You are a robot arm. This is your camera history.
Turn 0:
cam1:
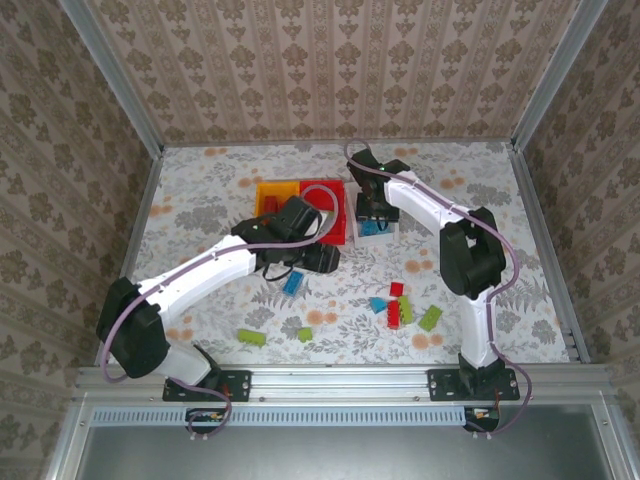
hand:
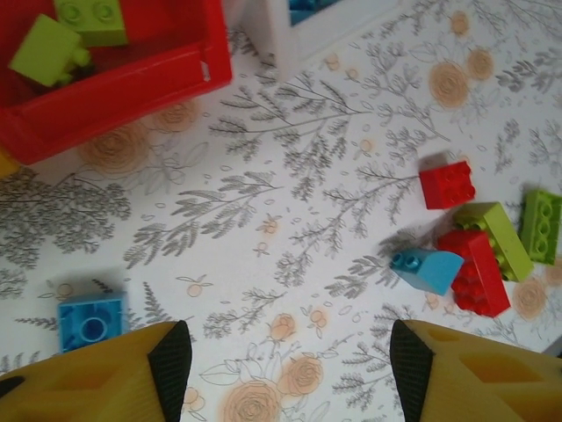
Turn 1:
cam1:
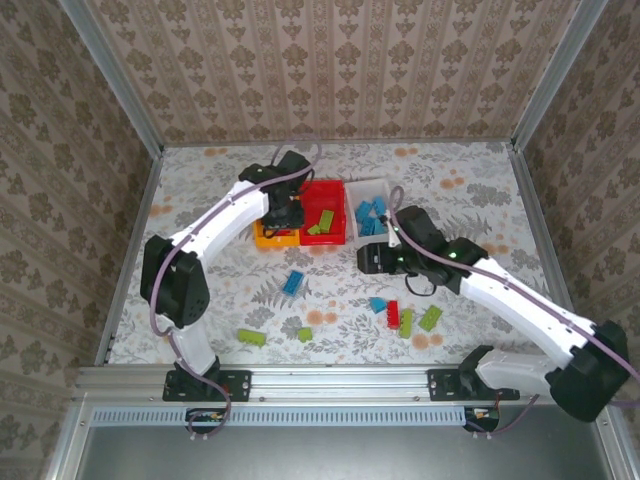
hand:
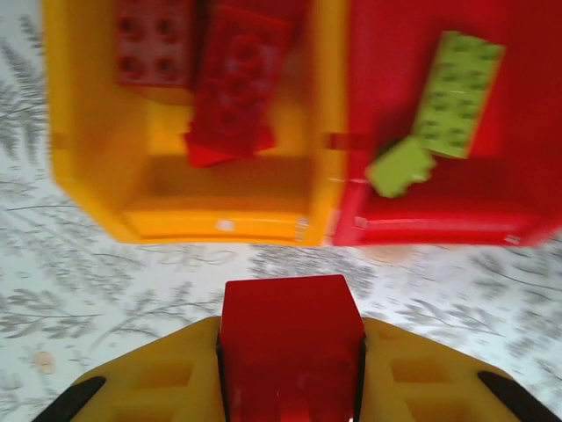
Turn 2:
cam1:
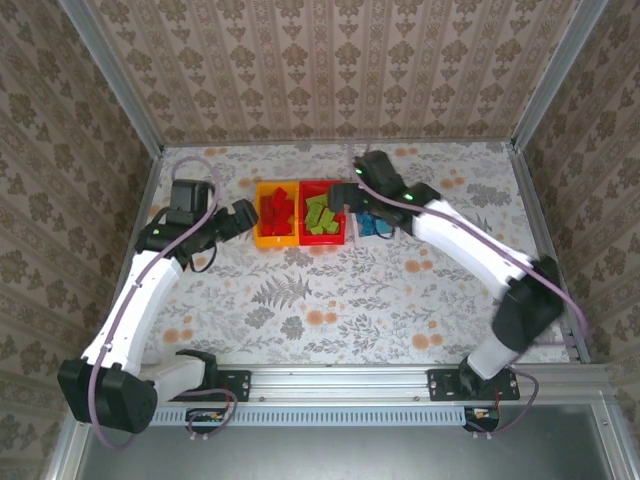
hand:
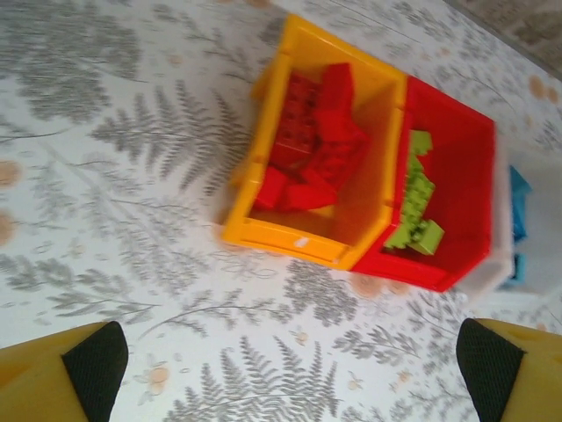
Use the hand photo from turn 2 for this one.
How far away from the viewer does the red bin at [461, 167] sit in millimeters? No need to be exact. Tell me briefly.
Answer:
Depth: 361 mm.
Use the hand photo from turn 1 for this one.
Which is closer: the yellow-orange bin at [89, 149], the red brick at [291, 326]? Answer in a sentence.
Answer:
The red brick is closer to the camera.
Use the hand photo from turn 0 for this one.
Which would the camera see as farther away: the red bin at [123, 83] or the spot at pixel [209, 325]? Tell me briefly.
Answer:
Farther: the spot at pixel [209, 325]
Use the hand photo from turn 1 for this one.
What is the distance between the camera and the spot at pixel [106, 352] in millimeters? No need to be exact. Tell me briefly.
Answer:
Looks like 237 mm.
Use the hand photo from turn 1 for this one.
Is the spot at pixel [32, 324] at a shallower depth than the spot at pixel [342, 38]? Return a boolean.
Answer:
false
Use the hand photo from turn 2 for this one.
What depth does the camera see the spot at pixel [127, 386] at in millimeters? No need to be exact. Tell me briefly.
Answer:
Roughly 254 mm.
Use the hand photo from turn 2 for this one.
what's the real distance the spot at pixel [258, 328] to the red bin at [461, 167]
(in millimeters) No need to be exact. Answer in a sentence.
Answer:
They're about 265 mm apart.
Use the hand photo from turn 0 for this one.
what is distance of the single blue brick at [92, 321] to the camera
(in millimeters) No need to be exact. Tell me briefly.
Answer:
Estimated at 184 mm.
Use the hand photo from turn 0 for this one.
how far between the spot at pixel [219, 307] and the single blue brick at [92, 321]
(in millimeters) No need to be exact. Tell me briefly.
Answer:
Around 73 mm.
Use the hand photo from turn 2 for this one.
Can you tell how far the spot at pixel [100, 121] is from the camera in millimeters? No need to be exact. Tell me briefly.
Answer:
Around 271 mm.
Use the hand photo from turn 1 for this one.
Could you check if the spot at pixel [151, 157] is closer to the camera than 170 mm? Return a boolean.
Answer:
false
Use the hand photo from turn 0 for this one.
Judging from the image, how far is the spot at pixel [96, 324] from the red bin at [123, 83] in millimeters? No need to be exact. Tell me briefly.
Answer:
About 128 mm, straight-line.
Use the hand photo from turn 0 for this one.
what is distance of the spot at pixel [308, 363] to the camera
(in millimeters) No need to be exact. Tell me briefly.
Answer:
Approximately 241 mm.
